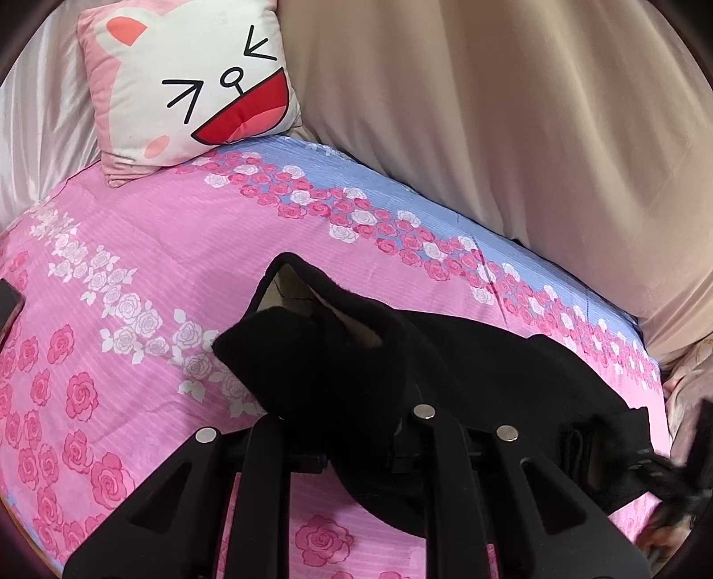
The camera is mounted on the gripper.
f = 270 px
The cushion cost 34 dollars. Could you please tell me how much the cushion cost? The cushion cost 34 dollars.
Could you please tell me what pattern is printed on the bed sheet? The sheet is printed with roses.
Say the depth of the cat-face cushion seen at <191, 84>. About 241 mm.
Report the depth value at the pink rose-print bed seen at <147, 249>. About 214 mm.
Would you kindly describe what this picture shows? A black gripper is at a piece of black fabric lying on a bed with a pink floral sheet, with a smiling cartoon pillow in the corner and beige curtains behind.
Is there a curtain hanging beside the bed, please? Yes, a beige curtain hangs beside the bed.
